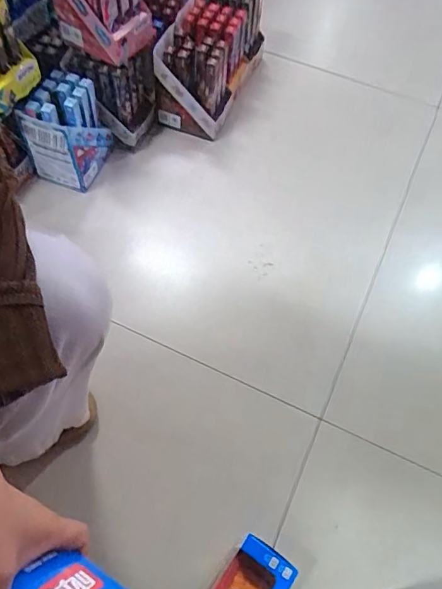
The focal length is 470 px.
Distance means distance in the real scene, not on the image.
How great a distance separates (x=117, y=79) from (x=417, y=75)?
677 mm

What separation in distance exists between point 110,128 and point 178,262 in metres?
0.319

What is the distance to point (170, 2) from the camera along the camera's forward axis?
3.376 feet

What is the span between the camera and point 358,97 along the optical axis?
1163 mm

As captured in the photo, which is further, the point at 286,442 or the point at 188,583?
the point at 286,442

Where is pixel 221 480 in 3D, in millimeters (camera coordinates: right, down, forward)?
(1, 273, 678)

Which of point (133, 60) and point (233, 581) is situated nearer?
point (233, 581)

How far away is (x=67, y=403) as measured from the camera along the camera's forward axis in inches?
23.26

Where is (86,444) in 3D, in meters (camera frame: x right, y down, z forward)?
(-0.205, 0.229, 0.696)

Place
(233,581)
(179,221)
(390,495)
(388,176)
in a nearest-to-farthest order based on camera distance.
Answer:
(233,581) < (390,495) < (179,221) < (388,176)

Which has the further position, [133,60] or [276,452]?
[133,60]

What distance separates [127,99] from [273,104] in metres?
0.371

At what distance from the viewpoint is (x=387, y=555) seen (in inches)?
24.84

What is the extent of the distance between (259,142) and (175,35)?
270 mm

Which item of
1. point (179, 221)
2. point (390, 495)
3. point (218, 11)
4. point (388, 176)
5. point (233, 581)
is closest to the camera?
point (233, 581)

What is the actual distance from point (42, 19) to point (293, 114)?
1.905 feet

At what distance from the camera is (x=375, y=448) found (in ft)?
2.342

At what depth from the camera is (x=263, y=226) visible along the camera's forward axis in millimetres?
893

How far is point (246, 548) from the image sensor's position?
56.0cm

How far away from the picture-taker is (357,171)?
1.152 metres

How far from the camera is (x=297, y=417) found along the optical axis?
71.8 cm

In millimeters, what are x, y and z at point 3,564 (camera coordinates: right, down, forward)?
(-124, 155, 256)

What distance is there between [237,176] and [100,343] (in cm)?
62.4
